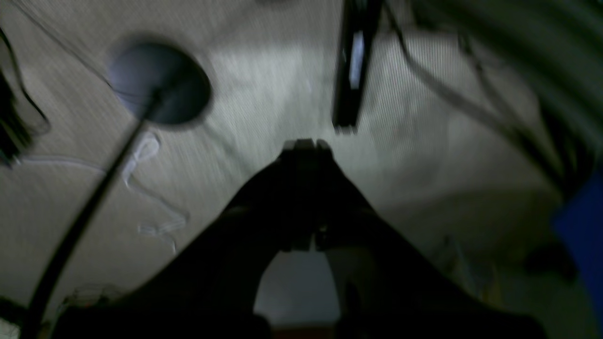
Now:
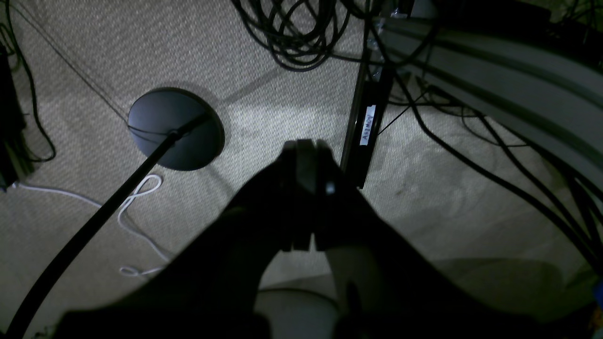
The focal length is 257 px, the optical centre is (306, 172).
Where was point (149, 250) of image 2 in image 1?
[160, 209]
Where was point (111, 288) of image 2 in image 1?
[134, 245]
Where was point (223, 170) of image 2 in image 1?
[218, 127]
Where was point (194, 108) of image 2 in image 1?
[174, 60]
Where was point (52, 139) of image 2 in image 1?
[43, 110]
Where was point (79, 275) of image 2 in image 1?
[102, 237]
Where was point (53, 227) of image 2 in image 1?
[67, 196]
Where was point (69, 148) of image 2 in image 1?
[61, 118]
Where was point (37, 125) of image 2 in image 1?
[27, 100]
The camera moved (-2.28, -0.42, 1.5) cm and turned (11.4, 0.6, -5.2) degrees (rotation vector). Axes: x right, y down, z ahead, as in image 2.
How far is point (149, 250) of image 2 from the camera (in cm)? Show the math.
Match in image 1: (160, 209)
Lens distortion: small
Corrected for the turn = (160, 209) rotated by (-11.4, -0.6, 5.2) degrees = (144, 249)
Disparity in x = 144 - 149 = -5 px, too small to triangulate
Estimated depth ≈ 99.7 cm
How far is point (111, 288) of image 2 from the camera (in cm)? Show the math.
Match in image 1: (134, 245)
Lens distortion: small
Corrected for the turn = (134, 245) rotated by (-11.4, -0.6, 5.2) degrees = (108, 287)
Disparity in x = 108 - 111 = -3 px, too small to triangulate
Estimated depth ≈ 113.2 cm
